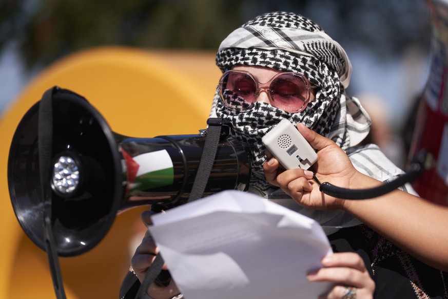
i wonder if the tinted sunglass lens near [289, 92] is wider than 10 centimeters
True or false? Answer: False.
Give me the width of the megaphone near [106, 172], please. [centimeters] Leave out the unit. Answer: 20
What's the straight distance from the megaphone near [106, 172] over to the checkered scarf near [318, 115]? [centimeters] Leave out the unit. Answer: 34
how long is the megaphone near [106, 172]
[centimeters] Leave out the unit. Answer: 34
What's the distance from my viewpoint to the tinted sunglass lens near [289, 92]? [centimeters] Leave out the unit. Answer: 134
